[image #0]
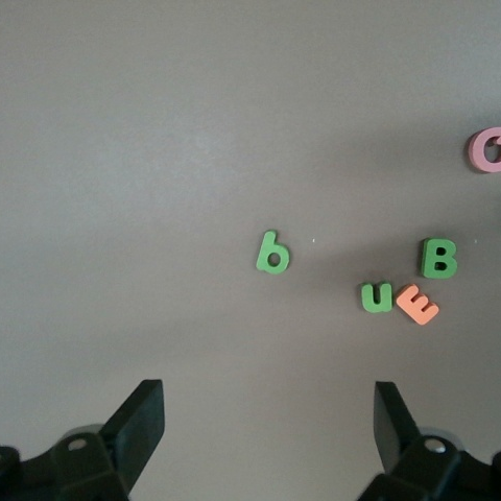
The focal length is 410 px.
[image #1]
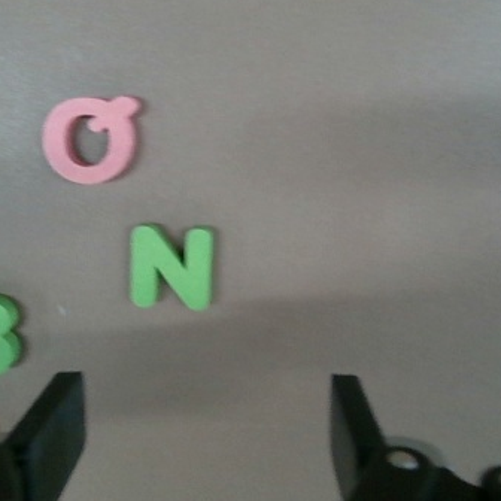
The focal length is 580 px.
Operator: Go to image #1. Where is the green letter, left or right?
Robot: Left
